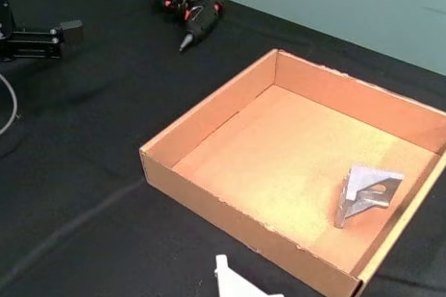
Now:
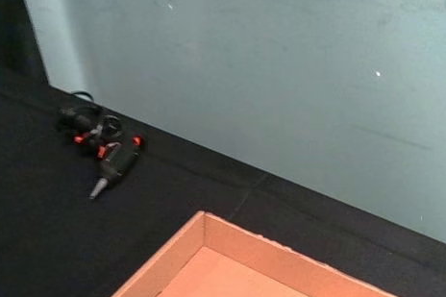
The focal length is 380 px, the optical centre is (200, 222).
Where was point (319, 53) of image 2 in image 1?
out of view
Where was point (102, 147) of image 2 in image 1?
[187, 11]
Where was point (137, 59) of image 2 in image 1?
out of view
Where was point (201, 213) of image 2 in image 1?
[274, 51]
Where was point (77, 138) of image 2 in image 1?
[166, 2]
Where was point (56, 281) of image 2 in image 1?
[157, 103]
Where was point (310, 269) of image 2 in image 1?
[362, 92]
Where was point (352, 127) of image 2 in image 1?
[421, 8]
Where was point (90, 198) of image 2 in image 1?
[179, 50]
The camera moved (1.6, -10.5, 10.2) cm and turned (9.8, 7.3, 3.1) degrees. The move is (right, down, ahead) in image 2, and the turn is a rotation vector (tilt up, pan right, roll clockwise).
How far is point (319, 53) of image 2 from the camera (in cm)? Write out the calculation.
Match in image 1: out of view, so can't triangulate
Depth ≈ 59.8 cm
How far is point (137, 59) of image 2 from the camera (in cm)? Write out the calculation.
Match in image 1: out of view, so can't triangulate
Depth ≈ 83.8 cm
